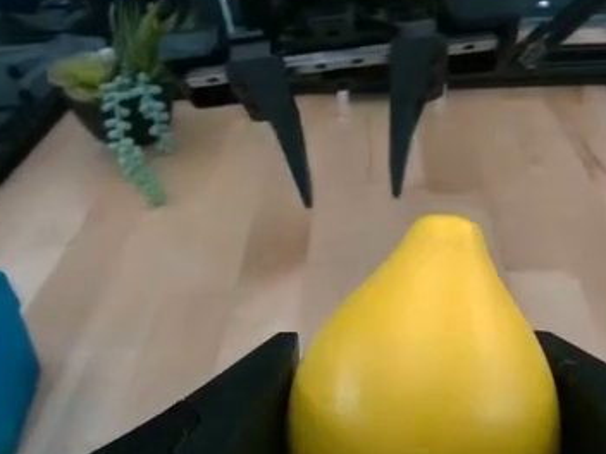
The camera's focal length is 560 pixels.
what depth is the surface at (408, 322) at
Answer in a sentence.
The picture puts the surface at (408, 322) at a depth of 7.8 cm.
Could you work out the distance between the surface at (68, 349) and the surface at (488, 305)? Answer in a sentence.
From the surface at (68, 349) to the surface at (488, 305) it is 33.8 cm.
Please estimate how far the surface at (525, 92) lies from the surface at (408, 322). Answer in a sentence.
distance from the surface at (525, 92) to the surface at (408, 322) is roughly 58.8 cm
Tell me how far into the scene the surface at (315, 286) sits, measured from the camera. Answer in a sentence.
Along the camera's viewing axis, the surface at (315, 286) is 38.3 cm out.
